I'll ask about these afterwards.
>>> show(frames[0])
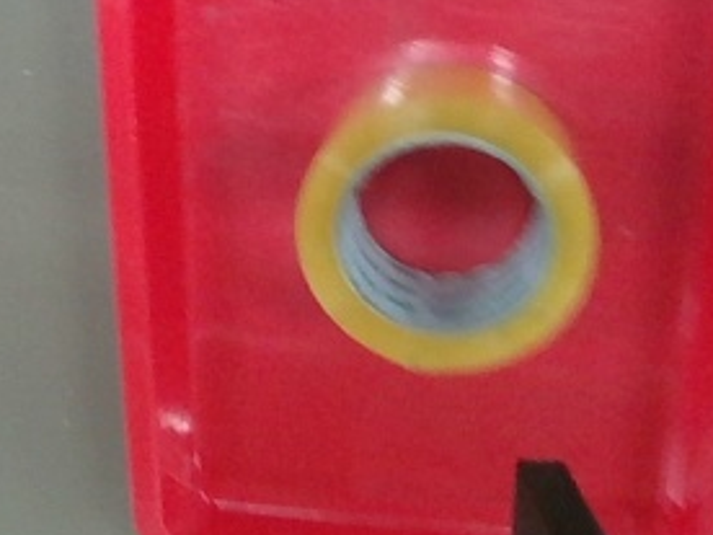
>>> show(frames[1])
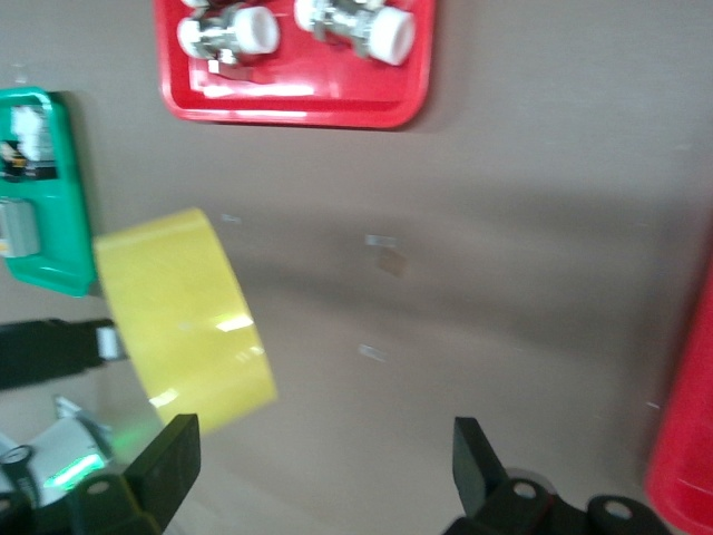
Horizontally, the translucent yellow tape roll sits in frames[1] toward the left.
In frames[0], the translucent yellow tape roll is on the right.
